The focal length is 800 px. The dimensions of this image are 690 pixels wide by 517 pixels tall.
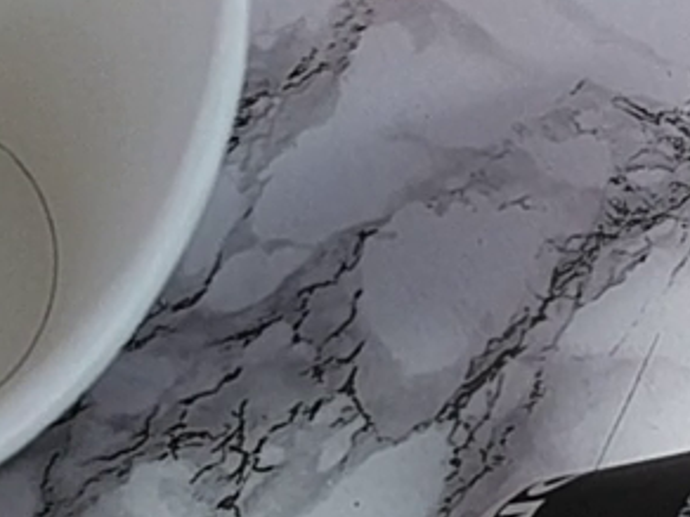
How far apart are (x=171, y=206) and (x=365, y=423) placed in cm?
14.5

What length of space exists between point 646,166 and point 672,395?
0.08m

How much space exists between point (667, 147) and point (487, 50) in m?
0.07

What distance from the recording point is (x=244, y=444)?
0.18m

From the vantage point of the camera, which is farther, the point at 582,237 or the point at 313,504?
the point at 582,237

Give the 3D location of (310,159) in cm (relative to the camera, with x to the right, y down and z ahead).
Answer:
(-0.9, -2.6, 20.8)

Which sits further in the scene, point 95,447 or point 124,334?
point 95,447

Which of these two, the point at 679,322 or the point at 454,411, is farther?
the point at 679,322

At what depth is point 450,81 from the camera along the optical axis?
23.1 centimetres

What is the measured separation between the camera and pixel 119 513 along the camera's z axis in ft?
0.56

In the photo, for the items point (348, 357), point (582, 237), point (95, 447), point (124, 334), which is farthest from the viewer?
point (582, 237)

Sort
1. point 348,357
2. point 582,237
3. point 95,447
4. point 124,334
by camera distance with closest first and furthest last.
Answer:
point 124,334 < point 95,447 < point 348,357 < point 582,237

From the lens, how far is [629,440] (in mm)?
224

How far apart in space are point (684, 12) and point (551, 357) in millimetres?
157

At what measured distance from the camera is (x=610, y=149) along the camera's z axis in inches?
9.77

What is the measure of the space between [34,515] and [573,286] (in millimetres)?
160

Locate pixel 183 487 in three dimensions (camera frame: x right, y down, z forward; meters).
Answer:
(-0.038, 0.052, 0.176)

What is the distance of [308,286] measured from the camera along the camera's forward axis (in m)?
0.20

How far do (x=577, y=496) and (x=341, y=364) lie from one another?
0.228 feet

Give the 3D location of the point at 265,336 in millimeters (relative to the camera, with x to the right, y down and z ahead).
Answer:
(-19, 19, 192)

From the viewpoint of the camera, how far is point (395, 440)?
0.20m

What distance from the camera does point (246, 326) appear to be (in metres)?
0.19

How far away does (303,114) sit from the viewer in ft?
0.69
